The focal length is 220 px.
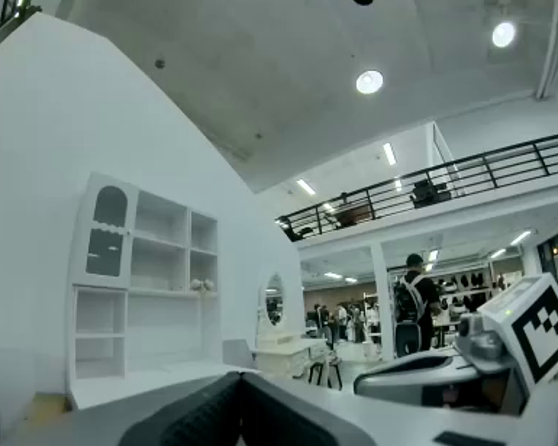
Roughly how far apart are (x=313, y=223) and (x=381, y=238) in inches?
64.68

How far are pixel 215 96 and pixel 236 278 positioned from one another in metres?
4.141

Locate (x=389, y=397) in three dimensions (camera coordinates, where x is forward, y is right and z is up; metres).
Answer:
(0.141, 0.098, -0.137)

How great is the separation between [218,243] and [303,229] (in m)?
3.846

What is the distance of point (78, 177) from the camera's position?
104.1 centimetres

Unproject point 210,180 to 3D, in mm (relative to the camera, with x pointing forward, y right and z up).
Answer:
(2076, -649, 432)

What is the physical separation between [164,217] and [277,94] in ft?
13.413

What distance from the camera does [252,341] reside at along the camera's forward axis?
188.7 centimetres

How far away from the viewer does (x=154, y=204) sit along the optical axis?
52.43 inches

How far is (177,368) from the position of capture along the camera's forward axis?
1.076 m

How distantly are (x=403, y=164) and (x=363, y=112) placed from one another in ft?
7.738

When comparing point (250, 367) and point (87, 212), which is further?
point (250, 367)

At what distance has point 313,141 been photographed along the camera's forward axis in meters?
5.272

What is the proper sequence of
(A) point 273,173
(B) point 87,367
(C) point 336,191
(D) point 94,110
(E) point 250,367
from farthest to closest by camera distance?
(C) point 336,191, (A) point 273,173, (E) point 250,367, (D) point 94,110, (B) point 87,367

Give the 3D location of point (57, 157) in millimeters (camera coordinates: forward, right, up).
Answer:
(945, -1333, 492)

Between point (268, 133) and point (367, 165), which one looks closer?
point (268, 133)

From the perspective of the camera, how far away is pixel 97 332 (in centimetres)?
86.3

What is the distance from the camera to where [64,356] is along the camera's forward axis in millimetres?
666

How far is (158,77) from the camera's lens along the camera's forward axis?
148.92 inches

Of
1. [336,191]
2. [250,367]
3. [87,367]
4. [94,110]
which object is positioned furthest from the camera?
[336,191]

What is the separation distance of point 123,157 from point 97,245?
81.4 cm

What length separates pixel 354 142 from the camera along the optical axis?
516.3 cm

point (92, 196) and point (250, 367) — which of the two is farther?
point (250, 367)
